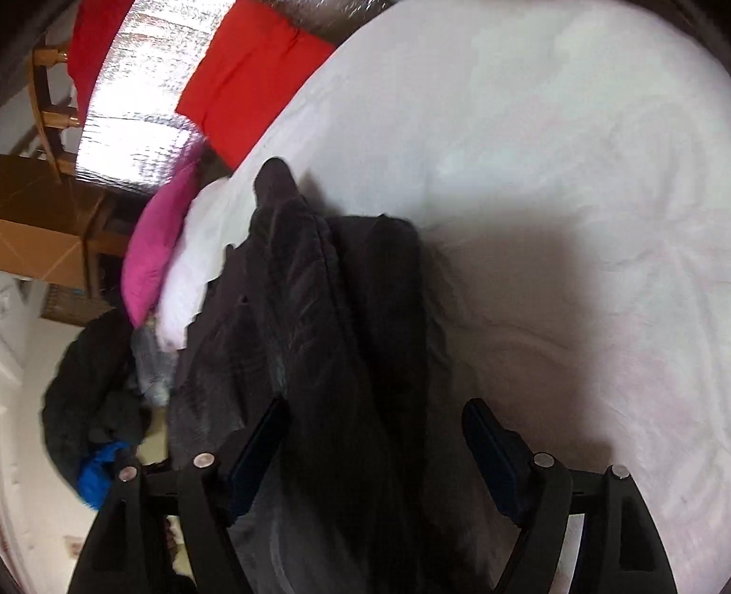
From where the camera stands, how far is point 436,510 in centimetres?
10.2

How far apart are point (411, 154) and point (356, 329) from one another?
4.80 inches

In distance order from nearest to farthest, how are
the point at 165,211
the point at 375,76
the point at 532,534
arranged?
the point at 532,534 → the point at 375,76 → the point at 165,211

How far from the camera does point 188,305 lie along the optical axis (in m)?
0.63

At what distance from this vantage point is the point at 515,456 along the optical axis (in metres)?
0.07

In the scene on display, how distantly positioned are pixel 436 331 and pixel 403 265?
0.109 feet

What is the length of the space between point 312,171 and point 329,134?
0.04 meters

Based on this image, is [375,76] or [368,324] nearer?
[368,324]

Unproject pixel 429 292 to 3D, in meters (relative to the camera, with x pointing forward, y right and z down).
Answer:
(0.138, 0.031, -0.002)

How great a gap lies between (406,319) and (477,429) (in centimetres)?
5.4

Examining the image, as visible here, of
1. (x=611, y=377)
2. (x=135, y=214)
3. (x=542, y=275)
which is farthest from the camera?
(x=135, y=214)

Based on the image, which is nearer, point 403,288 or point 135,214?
point 403,288

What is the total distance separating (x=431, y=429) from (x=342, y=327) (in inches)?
2.38

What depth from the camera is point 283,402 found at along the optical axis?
0.10m

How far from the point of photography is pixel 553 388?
86 mm

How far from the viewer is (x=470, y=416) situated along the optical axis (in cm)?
9.3

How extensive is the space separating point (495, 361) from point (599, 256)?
60 mm

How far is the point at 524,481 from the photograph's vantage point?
5.8 cm

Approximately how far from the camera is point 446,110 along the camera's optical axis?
0.16 meters

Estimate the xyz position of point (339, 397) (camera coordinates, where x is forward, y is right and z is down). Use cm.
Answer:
(9.9, -0.9, 3.5)

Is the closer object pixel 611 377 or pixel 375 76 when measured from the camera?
pixel 611 377

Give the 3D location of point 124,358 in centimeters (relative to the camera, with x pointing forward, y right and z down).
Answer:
(69.0, -78.3, 17.6)

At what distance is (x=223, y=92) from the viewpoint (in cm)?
52.6
